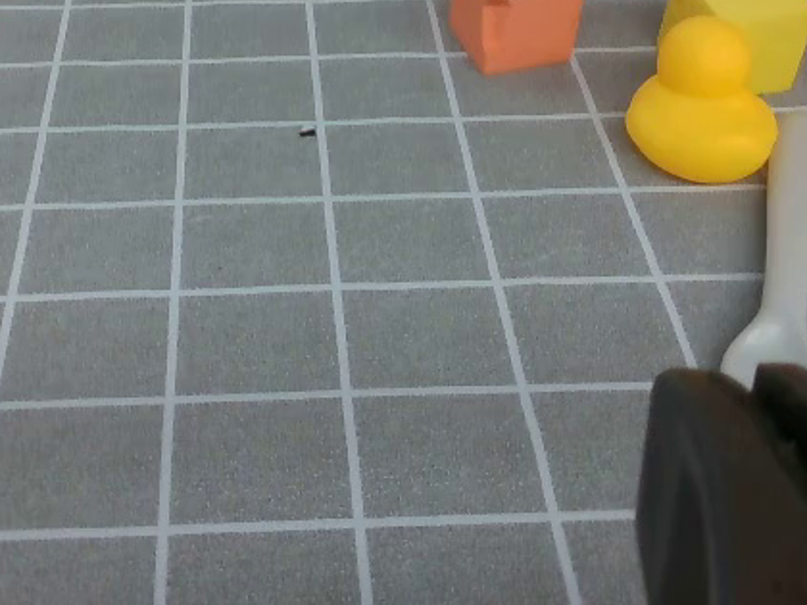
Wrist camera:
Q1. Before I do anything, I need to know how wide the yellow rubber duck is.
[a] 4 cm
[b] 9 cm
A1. a

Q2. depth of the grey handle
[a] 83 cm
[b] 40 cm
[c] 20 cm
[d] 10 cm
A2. b

